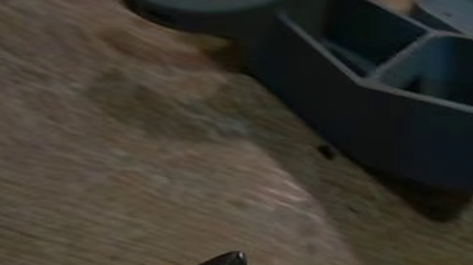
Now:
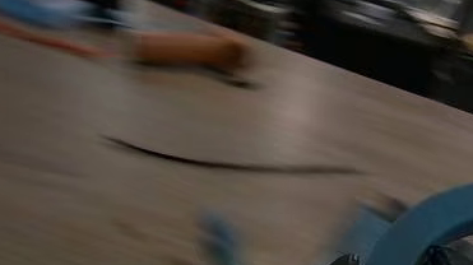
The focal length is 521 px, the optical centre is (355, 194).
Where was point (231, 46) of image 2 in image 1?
out of view
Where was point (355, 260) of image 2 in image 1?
on the gripper
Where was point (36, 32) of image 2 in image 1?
out of view
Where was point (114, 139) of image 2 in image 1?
out of view
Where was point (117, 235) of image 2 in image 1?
out of view
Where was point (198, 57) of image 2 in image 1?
out of view
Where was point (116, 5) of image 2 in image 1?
out of view
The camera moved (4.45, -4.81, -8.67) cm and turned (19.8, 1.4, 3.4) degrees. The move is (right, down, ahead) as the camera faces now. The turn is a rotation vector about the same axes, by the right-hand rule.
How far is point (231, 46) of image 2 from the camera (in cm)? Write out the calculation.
Match in image 1: out of view, so can't triangulate
Depth by eye ≈ 55.6 cm
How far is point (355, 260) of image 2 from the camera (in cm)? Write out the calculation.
Match in image 1: it moves with the camera, so can't triangulate
Depth by eye ≈ 9.8 cm
